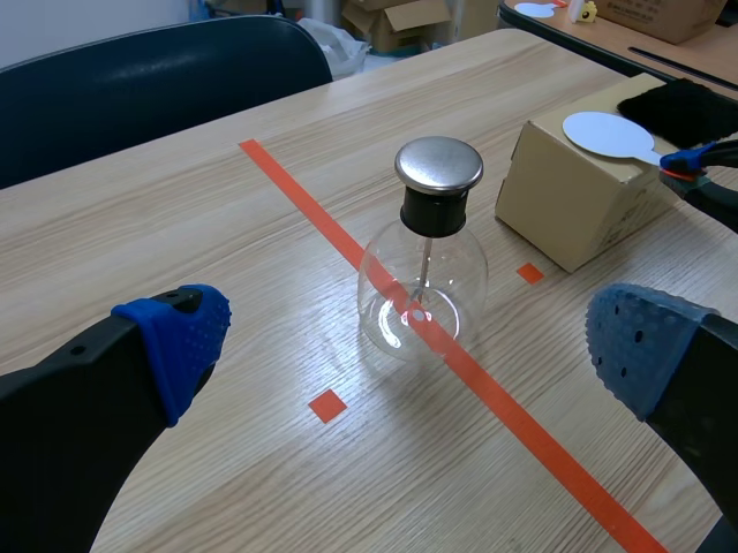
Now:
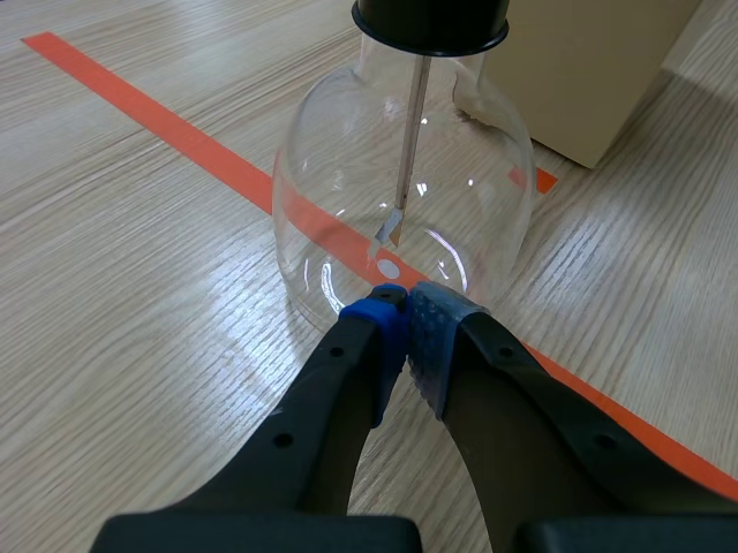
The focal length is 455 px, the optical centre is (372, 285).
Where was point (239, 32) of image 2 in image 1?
[363, 147]
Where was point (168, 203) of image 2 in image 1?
[306, 258]
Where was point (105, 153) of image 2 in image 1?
[276, 223]
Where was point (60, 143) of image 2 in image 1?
[254, 214]
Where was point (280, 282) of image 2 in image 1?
[357, 313]
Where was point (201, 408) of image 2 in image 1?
[307, 367]
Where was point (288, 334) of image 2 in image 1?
[356, 340]
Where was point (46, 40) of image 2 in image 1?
[251, 145]
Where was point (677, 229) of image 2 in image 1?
hidden
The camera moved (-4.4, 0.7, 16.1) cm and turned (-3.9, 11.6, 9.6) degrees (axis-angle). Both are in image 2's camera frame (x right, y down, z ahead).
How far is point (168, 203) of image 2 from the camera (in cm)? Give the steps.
Same point in image 1: (306, 258)
Lens distortion: small
Corrected for the turn = (306, 258) rotated by (3.9, -11.6, -9.6) degrees = (201, 245)
Shift in y = 245 − 203 = 42 px
Pixels from centre = 245 − 285 = -40 px
Depth = (focal length × move down − pixels from centre × move ahead) ÷ shift = (455 × 0.7 − (-40) × 16.1) ÷ 42 = (318.5 − (-644)) ÷ 42 = 962.5 ÷ 42 = 22.9 cm
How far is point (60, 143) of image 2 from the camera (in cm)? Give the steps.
Same point in image 1: (254, 214)
Lens distortion: small
Corrected for the turn = (254, 214) rotated by (3.9, -11.6, -9.6) degrees = (133, 206)
Shift in x = 133 − 60 = 73 px
Pixels from centre = 133 − 372 = -239 px
Depth = (focal length × move right − pixels from centre × move ahead) ÷ shift = (455 × (-4.4) − (-239) × 16.1) ÷ 73 = (-2002 − (-3847.9)) ÷ 73 = 1845.9 ÷ 73 = 25.3 cm
